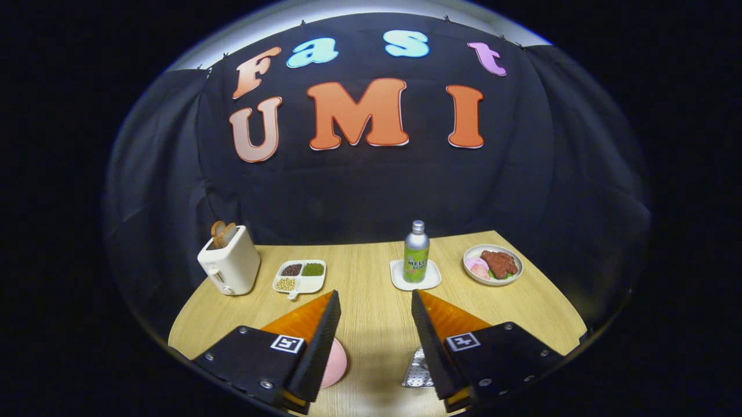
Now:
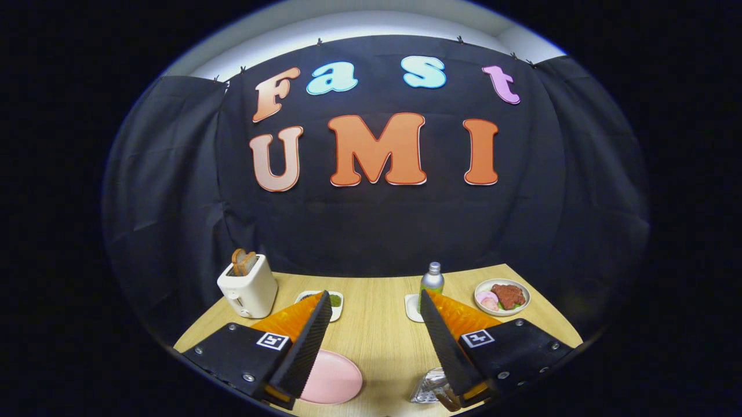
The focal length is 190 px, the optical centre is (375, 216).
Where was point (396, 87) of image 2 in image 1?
[377, 57]
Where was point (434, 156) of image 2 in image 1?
[416, 118]
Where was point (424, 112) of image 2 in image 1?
[405, 77]
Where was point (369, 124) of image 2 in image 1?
[349, 90]
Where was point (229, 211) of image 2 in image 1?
[211, 188]
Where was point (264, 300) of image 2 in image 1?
[245, 274]
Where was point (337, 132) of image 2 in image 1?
[316, 98]
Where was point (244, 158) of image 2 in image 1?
[224, 134]
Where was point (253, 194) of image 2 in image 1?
[234, 169]
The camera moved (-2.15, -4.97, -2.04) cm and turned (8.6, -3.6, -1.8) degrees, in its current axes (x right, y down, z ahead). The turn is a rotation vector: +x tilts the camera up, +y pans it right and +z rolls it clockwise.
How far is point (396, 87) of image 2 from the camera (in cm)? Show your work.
Match in image 1: (377, 57)
Lens distortion: too large to triangulate
Depth ~ 57.1 cm
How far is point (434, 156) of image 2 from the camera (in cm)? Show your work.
Match in image 1: (416, 118)
Lens distortion: too large to triangulate
Depth ~ 65.2 cm
